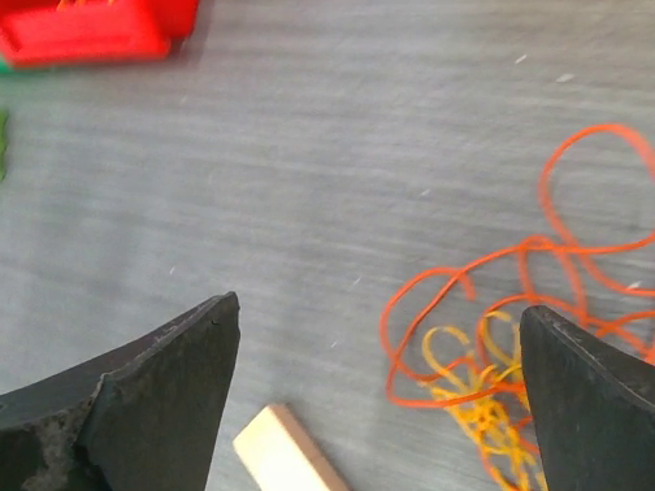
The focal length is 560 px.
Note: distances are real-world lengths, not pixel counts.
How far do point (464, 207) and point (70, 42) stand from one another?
0.24 meters

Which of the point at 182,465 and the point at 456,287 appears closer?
the point at 182,465

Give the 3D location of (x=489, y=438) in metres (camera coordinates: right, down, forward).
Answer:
(0.063, 0.075, 0.211)

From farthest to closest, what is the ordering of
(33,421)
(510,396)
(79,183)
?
(79,183) > (510,396) > (33,421)

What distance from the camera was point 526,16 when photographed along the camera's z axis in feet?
0.78

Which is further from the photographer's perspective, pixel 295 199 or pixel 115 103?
pixel 115 103

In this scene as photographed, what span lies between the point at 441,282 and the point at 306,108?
0.375ft

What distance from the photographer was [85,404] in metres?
0.08

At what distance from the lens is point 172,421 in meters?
0.11

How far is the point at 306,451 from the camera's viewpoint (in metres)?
0.23

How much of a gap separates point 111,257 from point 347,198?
0.15m

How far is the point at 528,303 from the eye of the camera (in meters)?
0.21

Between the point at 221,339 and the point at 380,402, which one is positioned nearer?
the point at 221,339

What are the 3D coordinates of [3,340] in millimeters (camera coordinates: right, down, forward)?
(-190, 57, 352)

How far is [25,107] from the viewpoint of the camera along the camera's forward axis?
390 mm

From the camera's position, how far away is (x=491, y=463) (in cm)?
20.9

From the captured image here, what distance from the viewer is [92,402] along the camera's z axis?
0.08 meters

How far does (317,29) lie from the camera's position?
0.954 feet

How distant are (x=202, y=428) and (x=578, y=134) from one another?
0.591 ft

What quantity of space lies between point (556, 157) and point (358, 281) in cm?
10.0

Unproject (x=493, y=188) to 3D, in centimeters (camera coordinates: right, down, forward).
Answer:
(7.0, -2.4, 23.1)

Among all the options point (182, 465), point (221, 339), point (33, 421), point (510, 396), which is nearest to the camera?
point (33, 421)

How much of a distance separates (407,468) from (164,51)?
0.24m
